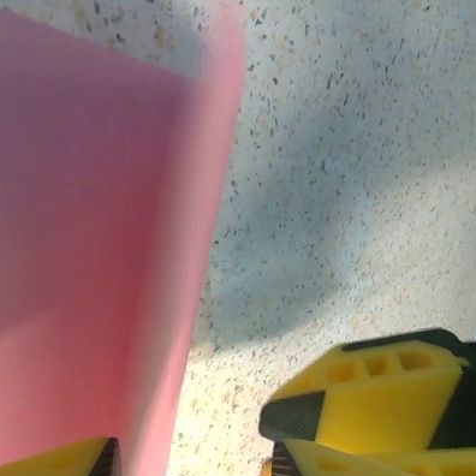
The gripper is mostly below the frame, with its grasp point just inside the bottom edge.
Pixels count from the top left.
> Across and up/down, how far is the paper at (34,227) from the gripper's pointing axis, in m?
left: 0.039 meters / up: 0.035 meters
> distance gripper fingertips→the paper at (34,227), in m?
approximately 0.064 meters
